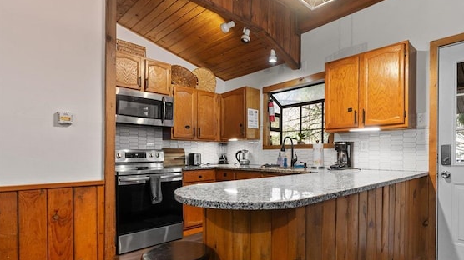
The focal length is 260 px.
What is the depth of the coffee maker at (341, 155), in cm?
307.6
